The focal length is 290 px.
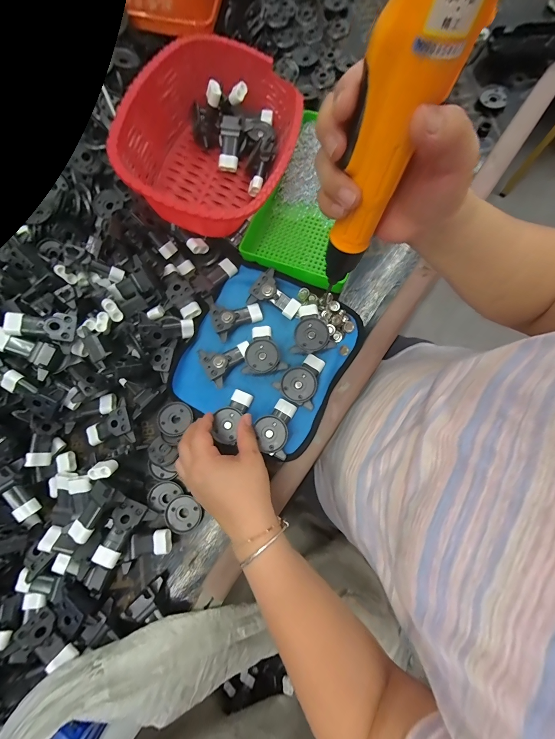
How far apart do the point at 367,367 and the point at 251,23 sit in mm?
592

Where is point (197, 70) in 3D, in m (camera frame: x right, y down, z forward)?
(-0.109, -0.412, 0.402)

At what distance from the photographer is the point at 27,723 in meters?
0.26

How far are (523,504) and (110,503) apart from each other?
14.47 inches

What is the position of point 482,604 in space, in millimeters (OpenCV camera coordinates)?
(120, 138, 171)

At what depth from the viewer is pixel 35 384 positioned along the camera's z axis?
0.34 metres

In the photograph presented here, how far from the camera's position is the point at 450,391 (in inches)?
10.84

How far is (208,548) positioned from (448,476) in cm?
27.9

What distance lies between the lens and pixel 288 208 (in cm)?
42.2

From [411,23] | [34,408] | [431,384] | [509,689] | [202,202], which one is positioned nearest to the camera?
[411,23]

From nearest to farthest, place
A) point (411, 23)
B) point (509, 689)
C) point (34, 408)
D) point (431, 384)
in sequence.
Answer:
point (411, 23) → point (509, 689) → point (431, 384) → point (34, 408)

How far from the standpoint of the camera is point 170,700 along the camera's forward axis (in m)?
0.29

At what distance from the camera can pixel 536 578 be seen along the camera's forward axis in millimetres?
158

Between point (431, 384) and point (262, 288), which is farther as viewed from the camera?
point (262, 288)

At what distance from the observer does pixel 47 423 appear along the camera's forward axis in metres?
0.37

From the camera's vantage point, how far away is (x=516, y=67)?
455mm

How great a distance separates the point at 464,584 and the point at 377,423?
0.560ft

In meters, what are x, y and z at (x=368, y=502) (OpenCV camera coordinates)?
(0.101, 0.148, 0.325)

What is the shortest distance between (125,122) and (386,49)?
32.1 cm

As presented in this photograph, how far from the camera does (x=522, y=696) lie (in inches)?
5.59

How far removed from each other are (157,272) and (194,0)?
1.245 ft

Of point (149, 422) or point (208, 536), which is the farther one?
point (149, 422)

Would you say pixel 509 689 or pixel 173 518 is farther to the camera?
pixel 173 518
